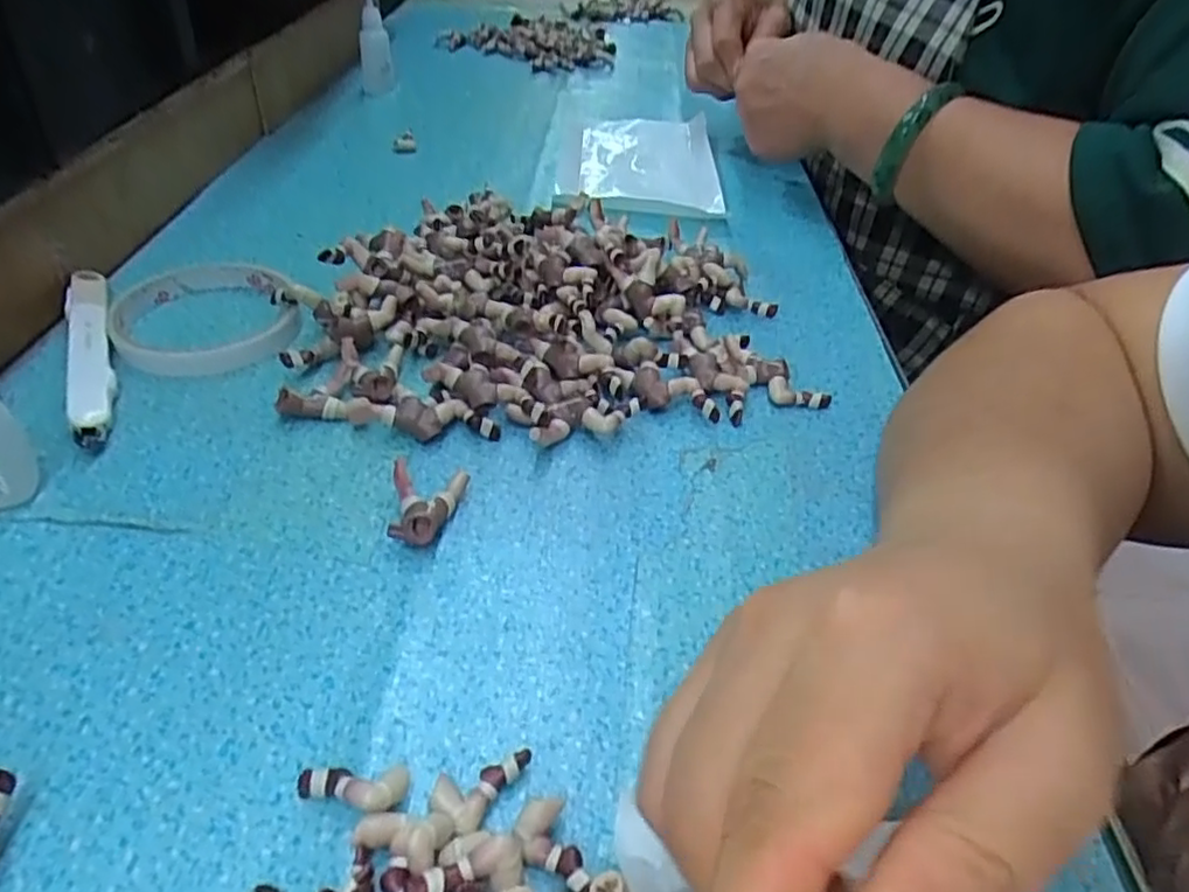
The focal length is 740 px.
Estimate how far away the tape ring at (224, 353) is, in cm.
36.8
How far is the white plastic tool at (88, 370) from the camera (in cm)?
33.3
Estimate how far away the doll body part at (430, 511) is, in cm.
27.5
